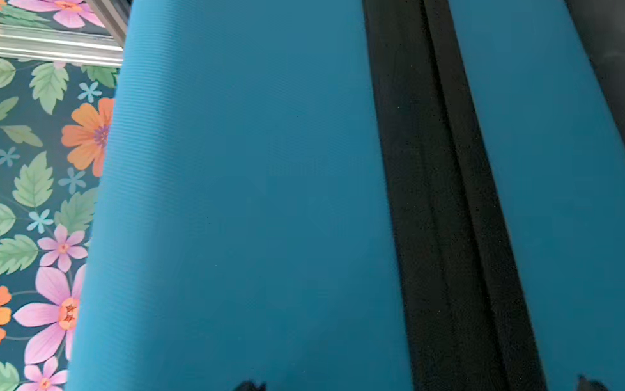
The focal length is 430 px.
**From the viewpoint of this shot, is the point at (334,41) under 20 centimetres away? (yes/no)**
yes

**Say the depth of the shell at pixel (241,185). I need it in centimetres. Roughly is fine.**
approx. 12 centimetres

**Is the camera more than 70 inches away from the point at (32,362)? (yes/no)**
no

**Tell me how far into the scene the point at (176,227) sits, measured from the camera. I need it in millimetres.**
approx. 117 millimetres

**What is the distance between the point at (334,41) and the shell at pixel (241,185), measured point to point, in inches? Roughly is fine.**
approx. 2 inches

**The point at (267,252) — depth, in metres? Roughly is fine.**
approx. 0.12 metres

